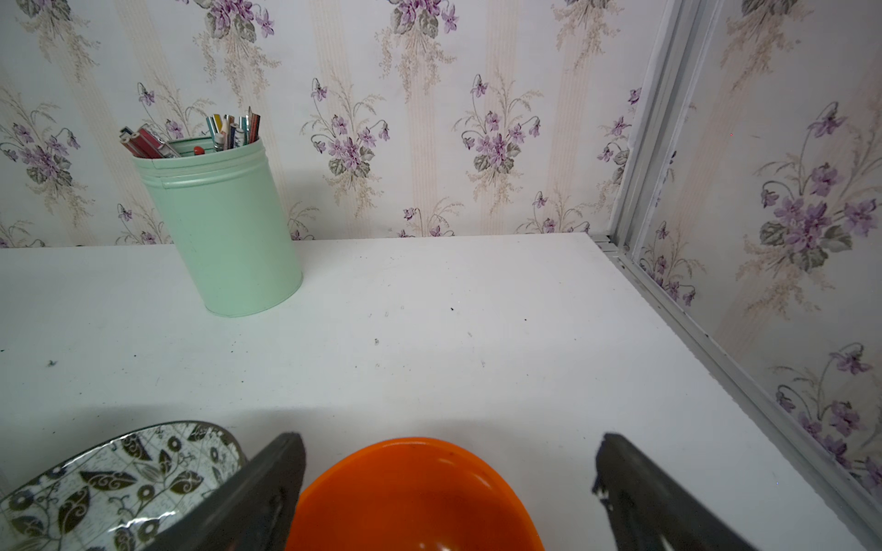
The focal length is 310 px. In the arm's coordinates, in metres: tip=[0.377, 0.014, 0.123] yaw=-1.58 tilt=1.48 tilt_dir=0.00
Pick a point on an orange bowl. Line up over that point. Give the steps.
Orange bowl: pixel (411, 496)
Spot straight below the gripper: below the picture
Gap right in the picture ≈ -0.018 m
Gap up in the picture ≈ 0.023 m
Picture right, in the arm's axes = (cos(yaw), sin(yaw)) = (cos(-1.58), sin(-1.58)) = (-0.009, -1.000)
Picture up, in the arm's axes = (-sin(yaw), cos(yaw)) = (1.000, -0.009)
Move = gap right × picture right + gap up × picture up = -0.018 × (-0.009, -1.000) + 0.023 × (1.000, -0.009) = (0.023, 0.018) m
Target = tip + move = (0.377, 0.014) + (0.023, 0.018) = (0.400, 0.032) m
Distance to move = √(0.023² + 0.018²) = 0.029 m
Already lined up (within 0.02 m)? 0.029 ≥ 0.02, so no
